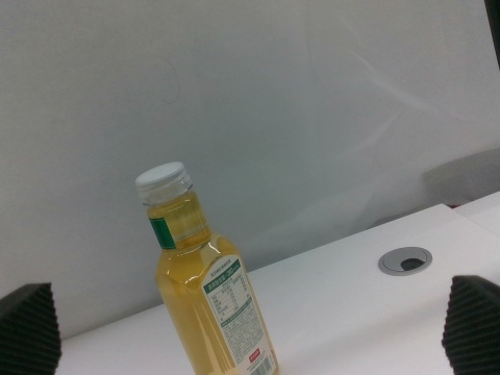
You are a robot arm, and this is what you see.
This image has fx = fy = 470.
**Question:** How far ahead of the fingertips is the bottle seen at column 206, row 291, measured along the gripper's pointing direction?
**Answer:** About 0.198 meters

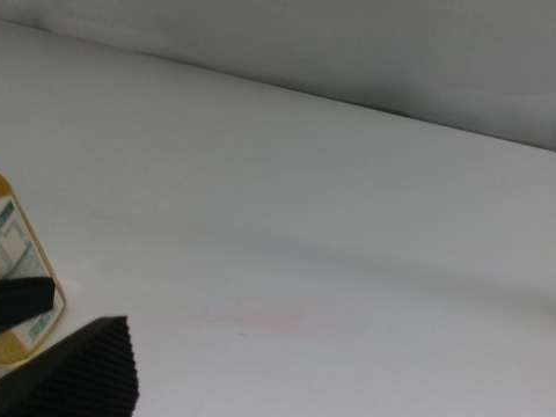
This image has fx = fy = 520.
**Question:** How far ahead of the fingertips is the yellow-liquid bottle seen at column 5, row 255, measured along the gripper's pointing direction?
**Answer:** About 0.150 meters

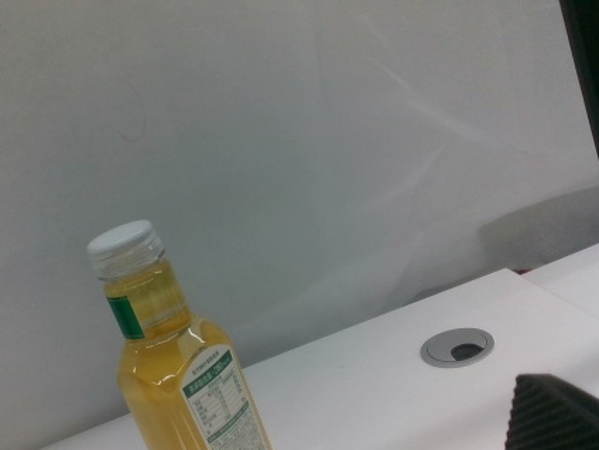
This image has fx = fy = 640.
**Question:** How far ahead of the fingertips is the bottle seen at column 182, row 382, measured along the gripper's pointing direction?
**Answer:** About 0.199 meters

